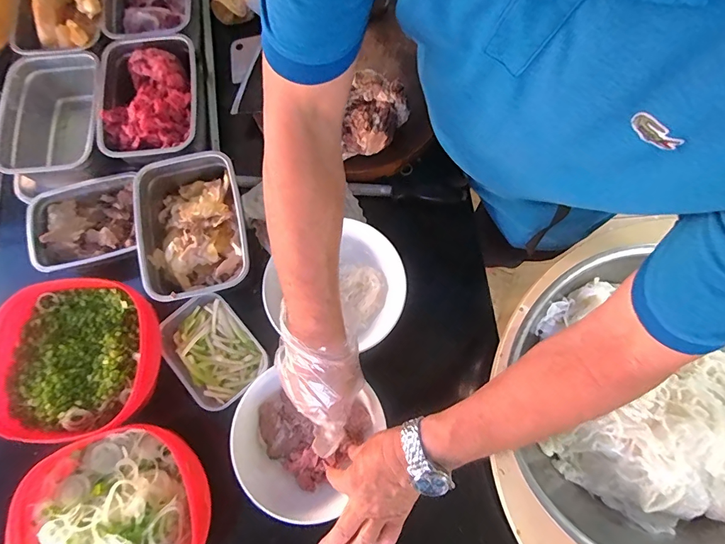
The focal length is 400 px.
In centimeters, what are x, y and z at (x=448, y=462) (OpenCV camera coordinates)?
(8.5, 18.9, 39.7)

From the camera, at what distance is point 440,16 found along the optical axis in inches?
10.33

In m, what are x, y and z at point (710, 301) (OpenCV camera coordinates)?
(0.216, 0.019, 0.248)

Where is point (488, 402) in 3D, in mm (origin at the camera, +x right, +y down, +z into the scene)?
(120, 124, 382)

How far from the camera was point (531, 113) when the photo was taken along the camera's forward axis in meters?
0.280

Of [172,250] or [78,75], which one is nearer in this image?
[172,250]

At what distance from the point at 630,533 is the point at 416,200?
0.507m

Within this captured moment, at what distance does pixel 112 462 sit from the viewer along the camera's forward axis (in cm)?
50.9

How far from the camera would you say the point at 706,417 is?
1.400 feet

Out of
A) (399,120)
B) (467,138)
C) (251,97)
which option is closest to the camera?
(467,138)

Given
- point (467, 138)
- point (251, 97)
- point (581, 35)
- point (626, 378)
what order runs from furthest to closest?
point (251, 97) → point (467, 138) → point (626, 378) → point (581, 35)

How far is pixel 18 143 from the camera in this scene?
636mm

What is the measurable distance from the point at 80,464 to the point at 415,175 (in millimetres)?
615

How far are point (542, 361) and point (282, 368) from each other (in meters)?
0.275

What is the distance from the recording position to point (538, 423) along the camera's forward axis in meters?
0.363

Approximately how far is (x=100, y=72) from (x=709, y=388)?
935 millimetres

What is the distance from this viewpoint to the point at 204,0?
74.0 cm

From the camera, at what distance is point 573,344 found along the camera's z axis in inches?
13.88

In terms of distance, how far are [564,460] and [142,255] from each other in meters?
0.610

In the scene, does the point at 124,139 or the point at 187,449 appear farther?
the point at 124,139

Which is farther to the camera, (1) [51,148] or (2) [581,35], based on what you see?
(1) [51,148]

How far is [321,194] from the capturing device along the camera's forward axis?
38.3 cm

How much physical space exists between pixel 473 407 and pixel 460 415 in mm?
16
